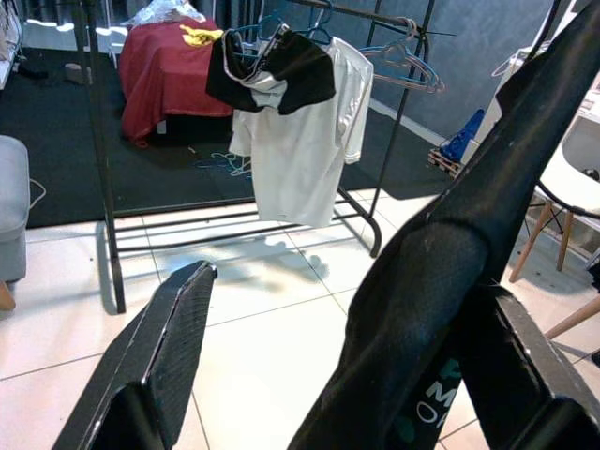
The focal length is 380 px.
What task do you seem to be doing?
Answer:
Handling clothes at a rack
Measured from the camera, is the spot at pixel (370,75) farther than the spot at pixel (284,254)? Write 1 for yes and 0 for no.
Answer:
0
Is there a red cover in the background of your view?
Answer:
Yes, a red cover is draped over something at the back.
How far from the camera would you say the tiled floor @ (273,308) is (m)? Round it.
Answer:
1.30 m
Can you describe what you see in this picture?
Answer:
A dark piece of fabric is held up close by a black gripper, with a metal rack holding a white shirt, a black and white garment and some hangers behind it in a room with a pale tiled floor and a dark floor area.
